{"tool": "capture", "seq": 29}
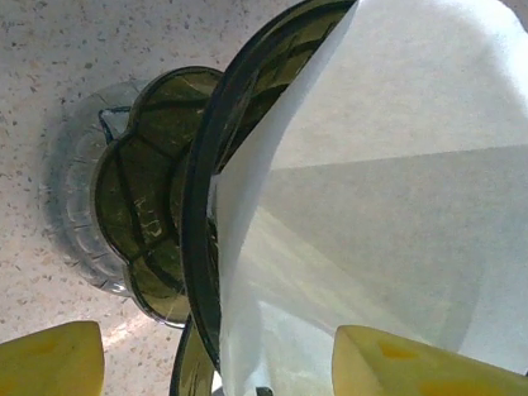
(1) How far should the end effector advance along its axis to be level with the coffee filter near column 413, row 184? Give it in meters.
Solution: About 0.035 m, forward only.
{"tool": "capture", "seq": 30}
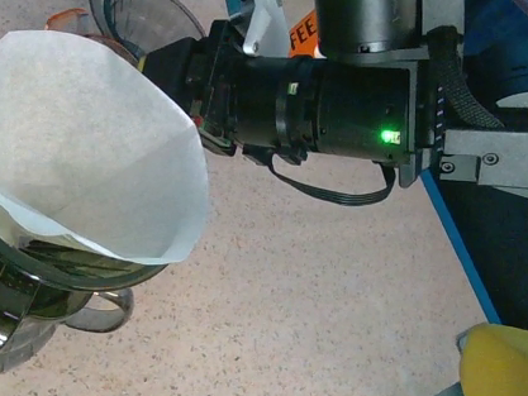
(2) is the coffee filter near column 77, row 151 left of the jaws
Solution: Yes
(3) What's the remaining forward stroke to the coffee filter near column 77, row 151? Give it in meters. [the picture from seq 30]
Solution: The coffee filter near column 77, row 151 is 0.138 m ahead.
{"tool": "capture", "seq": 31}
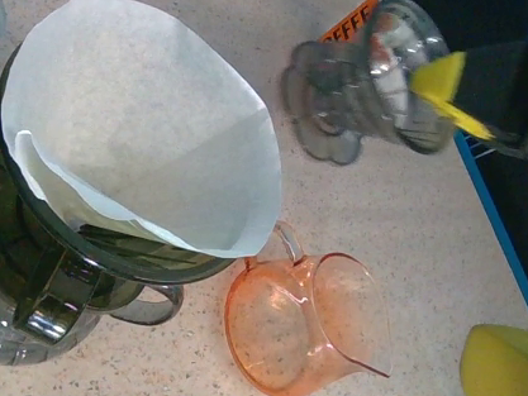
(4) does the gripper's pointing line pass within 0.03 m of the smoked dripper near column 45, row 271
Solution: No
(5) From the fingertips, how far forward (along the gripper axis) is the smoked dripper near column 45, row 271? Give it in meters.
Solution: Around 0.051 m forward.
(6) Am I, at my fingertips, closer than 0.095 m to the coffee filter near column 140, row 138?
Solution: No
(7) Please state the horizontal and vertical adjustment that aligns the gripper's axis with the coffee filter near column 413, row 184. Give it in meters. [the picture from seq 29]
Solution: Roughly 0.046 m to the right and 0.017 m up.
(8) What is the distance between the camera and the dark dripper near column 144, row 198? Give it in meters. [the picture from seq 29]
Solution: Estimated at 0.162 m.
